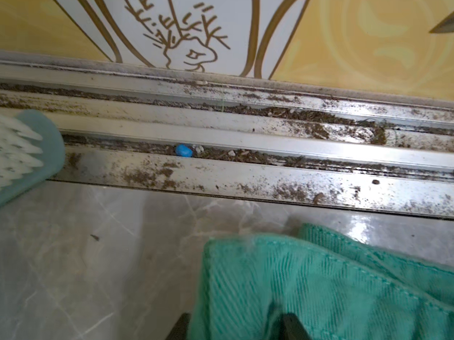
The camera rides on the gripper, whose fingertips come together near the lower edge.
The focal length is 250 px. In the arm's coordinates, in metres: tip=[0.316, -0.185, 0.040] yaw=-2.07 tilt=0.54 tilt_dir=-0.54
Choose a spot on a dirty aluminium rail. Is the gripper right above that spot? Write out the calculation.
Dirty aluminium rail: pixel (255, 182)
Spot straight below the gripper: (230, 294)
Offset right in the picture ≈ 0.016 m
Offset up in the picture ≈ 0.058 m
Picture right, in the arm's axes = (cos(yaw), sin(yaw)) = (cos(-2.07), sin(-2.07)) = (-0.479, -0.878)
Picture up, in the arm's axes = (-sin(yaw), cos(yaw)) = (0.878, -0.479)
Move = offset right × picture right + offset up × picture up = 0.016 × (-0.479, -0.878) + 0.058 × (0.878, -0.479) = (0.043, -0.042) m
Goal = tip + move = (0.316, -0.185) + (0.043, -0.042) = (0.359, -0.227) m
Distance to move = √(0.043² + (-0.042)²) = 0.060 m
Lined up (within 0.02 m)? 0.060 ≥ 0.02, so no
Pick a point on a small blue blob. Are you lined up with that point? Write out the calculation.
Small blue blob: pixel (184, 150)
Spot straight below the gripper: (230, 294)
Offset right in the picture ≈ -0.028 m
Offset up in the picture ≈ 0.077 m
Picture right, in the arm's axes = (cos(yaw), sin(yaw)) = (cos(-2.07), sin(-2.07)) = (-0.479, -0.878)
Picture up, in the arm's axes = (-sin(yaw), cos(yaw)) = (0.878, -0.479)
Move = offset right × picture right + offset up × picture up = -0.028 × (-0.479, -0.878) + 0.077 × (0.878, -0.479) = (0.081, -0.012) m
Goal = tip + move = (0.316, -0.185) + (0.081, -0.012) = (0.397, -0.197) m
Distance to move = √(0.081² + (-0.012)²) = 0.082 m
Lined up (within 0.02 m)? 0.082 ≥ 0.02, so no
